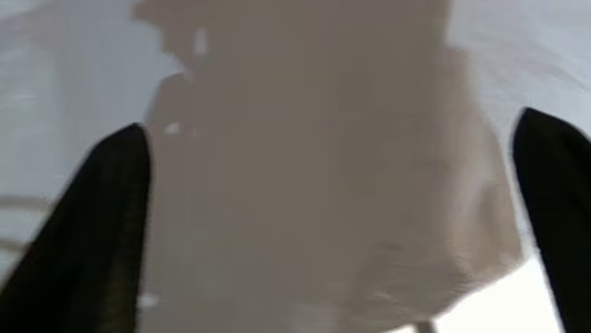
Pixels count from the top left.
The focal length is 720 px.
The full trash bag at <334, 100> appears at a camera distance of 36.7 centimetres.
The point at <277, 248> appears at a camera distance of 36.8 centimetres.
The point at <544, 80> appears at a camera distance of 36.6 centimetres.
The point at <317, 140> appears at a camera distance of 36.7 centimetres.
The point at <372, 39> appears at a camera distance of 36.5 centimetres.
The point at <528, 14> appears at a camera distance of 36.4 centimetres.
